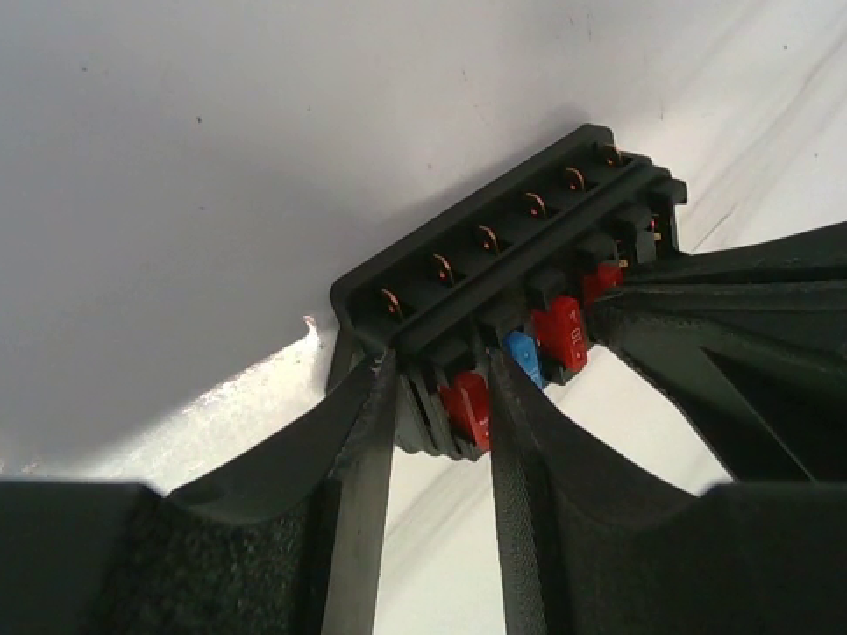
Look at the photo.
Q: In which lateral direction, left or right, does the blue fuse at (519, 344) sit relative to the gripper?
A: right
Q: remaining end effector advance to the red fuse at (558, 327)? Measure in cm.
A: 0.8
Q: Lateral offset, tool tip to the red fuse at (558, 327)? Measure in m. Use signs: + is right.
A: 0.033
